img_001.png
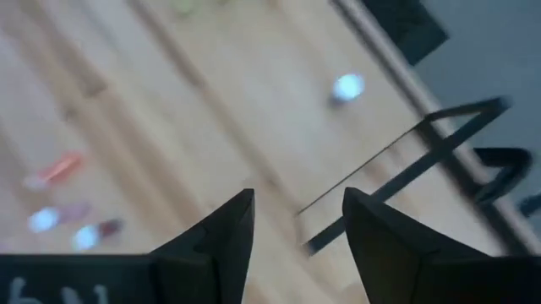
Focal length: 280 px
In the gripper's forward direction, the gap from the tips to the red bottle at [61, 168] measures two hundred seventy-one millimetres.
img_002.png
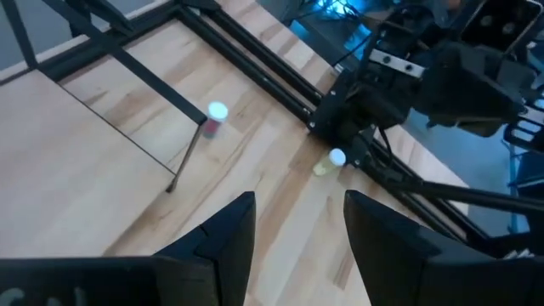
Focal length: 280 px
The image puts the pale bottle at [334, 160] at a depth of four hundred twenty-five millimetres.
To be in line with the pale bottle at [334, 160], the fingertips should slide eighty-one millimetres right.
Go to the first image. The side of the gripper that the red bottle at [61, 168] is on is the left.
